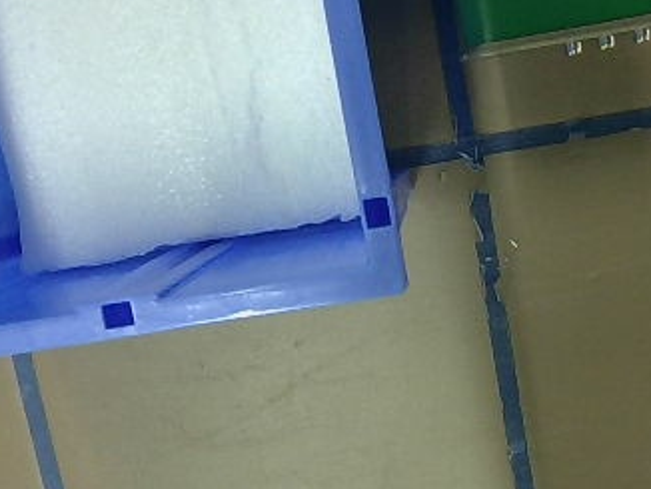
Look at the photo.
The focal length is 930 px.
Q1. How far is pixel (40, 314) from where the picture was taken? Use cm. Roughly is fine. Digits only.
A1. 36

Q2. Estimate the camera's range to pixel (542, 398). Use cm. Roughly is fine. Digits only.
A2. 46

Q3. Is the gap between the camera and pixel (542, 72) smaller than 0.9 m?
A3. Yes

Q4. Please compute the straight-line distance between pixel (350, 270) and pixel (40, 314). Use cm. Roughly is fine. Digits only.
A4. 12

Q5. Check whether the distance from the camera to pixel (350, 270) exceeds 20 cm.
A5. Yes

